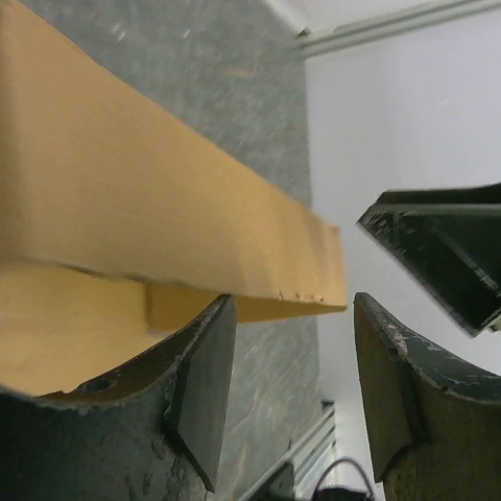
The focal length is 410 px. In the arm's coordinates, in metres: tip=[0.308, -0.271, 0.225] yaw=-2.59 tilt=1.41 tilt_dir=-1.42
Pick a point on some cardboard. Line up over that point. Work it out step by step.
Cardboard: pixel (82, 177)
Going straight down, the gripper lands: left of the image
Error right in the image ≈ -0.071 m (as if seen from straight overhead; perspective puts the point's pixel right of the landing spot)
Error up in the image ≈ 0.024 m
Image right, in the arm's axes = (cos(yaw), sin(yaw)) = (cos(-2.59), sin(-2.59)) = (-0.852, -0.524)
Image up, in the arm's axes = (-sin(yaw), cos(yaw)) = (0.524, -0.852)
Move = error right × image right + error up × image up = -0.071 × (-0.852, -0.524) + 0.024 × (0.524, -0.852) = (0.073, 0.017) m
Goal = tip + move = (0.308, -0.271) + (0.073, 0.017) = (0.381, -0.254) m
Length of the move = √(0.073² + 0.017²) = 0.075 m
Lined up already (within 0.02 m)? 0.075 ≥ 0.02, so no
